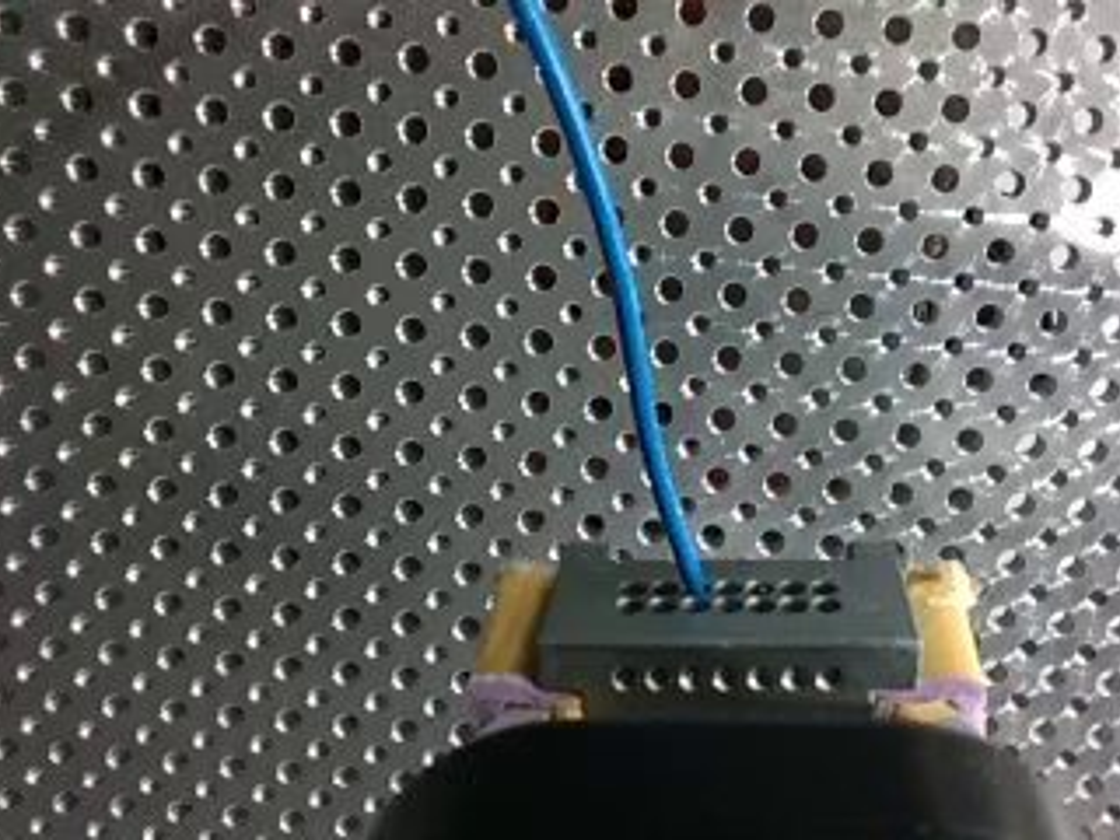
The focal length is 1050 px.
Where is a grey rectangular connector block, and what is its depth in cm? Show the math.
Location: (799, 638)
Edge pixels: (540, 633), (915, 633)
Apparent size = 915 − 540 = 375 px
Actual size ≈ 4.1 cm
Depth = focal length × actual size / apparent size = 1050 × 4.1 / 375 = 11.5 cm
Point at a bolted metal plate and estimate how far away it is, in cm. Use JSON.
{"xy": [1041, 232], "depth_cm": 32.3}
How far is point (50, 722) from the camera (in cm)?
36.8
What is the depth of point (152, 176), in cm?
32.5
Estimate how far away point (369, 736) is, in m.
0.37
